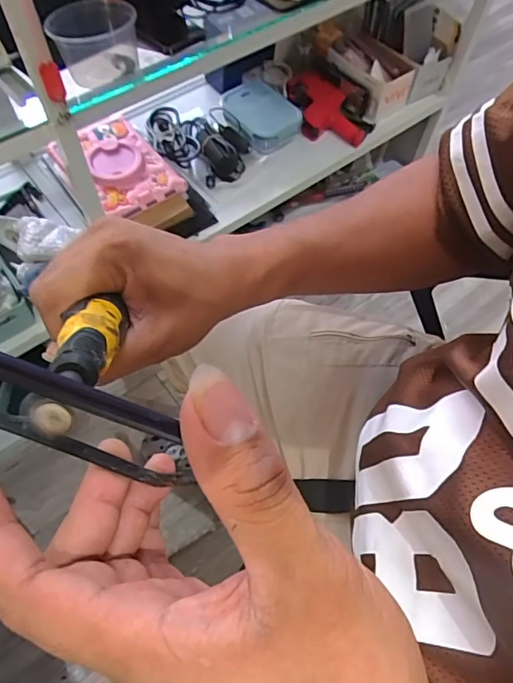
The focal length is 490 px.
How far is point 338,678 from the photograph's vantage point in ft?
0.41

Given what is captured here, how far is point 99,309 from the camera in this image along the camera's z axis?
24.3 centimetres

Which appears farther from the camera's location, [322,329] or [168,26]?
[168,26]

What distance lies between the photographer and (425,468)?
266 millimetres

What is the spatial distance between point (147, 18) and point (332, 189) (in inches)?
26.26

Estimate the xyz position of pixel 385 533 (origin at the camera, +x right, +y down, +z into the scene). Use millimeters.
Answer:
(84, 125, 312)

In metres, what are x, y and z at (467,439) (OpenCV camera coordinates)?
(0.111, 0.052, 0.254)

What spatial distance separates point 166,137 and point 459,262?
77.2 centimetres

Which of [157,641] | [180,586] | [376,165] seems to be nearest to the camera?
[157,641]

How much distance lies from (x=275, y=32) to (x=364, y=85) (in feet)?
1.23

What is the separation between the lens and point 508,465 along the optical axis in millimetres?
225

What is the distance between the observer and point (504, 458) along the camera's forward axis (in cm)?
23.0

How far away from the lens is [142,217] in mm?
886

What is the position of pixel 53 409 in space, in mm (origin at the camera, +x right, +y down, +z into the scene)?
(-72, 24, 172)

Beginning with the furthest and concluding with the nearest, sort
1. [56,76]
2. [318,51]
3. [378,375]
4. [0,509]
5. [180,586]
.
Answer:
[318,51], [56,76], [378,375], [180,586], [0,509]

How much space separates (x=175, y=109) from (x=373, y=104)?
0.43 m

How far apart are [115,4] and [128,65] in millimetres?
66

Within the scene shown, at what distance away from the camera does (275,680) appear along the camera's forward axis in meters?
0.13

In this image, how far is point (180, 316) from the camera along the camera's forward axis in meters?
0.28

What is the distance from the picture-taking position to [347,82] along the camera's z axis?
1050 millimetres

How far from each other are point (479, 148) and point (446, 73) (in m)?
0.96

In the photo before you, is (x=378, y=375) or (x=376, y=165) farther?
(x=376, y=165)

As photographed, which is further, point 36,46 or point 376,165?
point 376,165
